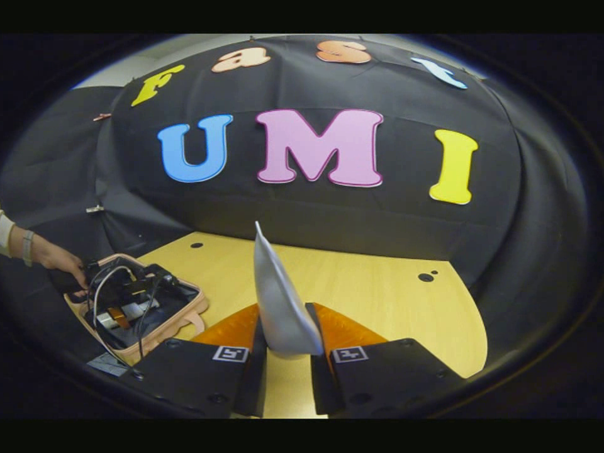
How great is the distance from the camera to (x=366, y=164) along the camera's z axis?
51.3 cm

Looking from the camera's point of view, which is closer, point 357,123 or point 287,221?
point 357,123

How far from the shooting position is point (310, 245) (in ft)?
2.256

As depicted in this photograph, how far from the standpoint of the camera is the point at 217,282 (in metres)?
0.495

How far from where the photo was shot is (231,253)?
659 millimetres

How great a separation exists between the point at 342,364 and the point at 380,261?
2.047ft

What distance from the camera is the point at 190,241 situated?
0.731 meters

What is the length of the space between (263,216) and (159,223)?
455mm

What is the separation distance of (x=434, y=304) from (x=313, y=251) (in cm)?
47.6

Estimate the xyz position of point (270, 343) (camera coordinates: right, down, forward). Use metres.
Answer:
(-0.016, 0.074, 0.086)

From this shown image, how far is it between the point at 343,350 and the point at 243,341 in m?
0.052

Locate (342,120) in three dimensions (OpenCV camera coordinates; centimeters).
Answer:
(12.7, -35.6, 46.0)

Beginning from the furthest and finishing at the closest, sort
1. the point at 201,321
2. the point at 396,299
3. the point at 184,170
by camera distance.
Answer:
the point at 184,170
the point at 396,299
the point at 201,321

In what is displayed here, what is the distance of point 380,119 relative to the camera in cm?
43.0

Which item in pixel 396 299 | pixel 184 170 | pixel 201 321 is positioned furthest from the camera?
pixel 184 170

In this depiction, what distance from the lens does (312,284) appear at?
19.96 inches

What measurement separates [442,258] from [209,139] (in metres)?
1.023

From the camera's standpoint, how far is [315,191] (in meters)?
0.588

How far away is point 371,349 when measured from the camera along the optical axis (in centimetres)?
6.6

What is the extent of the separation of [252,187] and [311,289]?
0.413 meters

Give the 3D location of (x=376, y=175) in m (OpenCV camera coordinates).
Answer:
(0.226, -0.176, 0.522)

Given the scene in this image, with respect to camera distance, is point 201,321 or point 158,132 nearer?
point 201,321
